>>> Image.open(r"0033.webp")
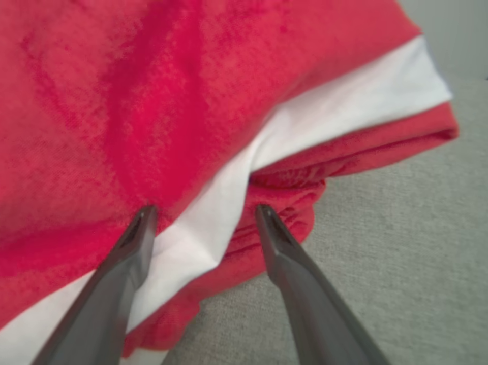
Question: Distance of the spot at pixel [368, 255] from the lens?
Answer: roughly 5.2 inches

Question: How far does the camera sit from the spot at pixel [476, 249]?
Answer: roughly 5.4 inches

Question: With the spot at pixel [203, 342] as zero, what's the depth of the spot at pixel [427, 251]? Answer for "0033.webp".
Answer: roughly 1.2 inches

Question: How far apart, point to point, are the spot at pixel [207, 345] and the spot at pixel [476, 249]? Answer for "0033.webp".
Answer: roughly 5.6 inches

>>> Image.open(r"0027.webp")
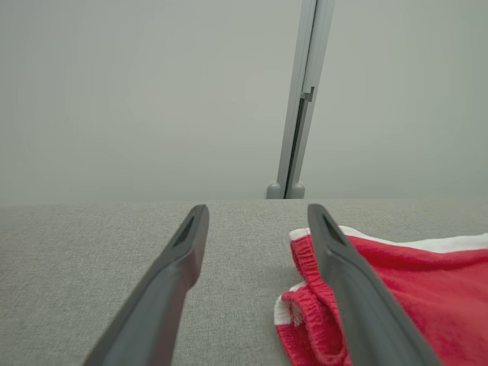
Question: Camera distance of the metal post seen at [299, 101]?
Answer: roughly 25.0 inches

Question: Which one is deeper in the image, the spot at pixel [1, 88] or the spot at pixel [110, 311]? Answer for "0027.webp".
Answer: the spot at pixel [1, 88]

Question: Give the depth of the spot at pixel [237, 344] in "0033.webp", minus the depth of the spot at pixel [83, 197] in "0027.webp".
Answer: -22.5 inches

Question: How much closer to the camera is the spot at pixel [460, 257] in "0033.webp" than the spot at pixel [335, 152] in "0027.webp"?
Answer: 22.2 inches

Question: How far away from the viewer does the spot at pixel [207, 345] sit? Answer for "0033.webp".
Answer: roughly 4.1 inches

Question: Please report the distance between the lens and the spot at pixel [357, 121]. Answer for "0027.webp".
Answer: roughly 26.0 inches

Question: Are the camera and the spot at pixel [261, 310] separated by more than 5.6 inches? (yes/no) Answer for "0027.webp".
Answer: yes

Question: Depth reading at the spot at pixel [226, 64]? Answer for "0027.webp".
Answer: roughly 22.5 inches

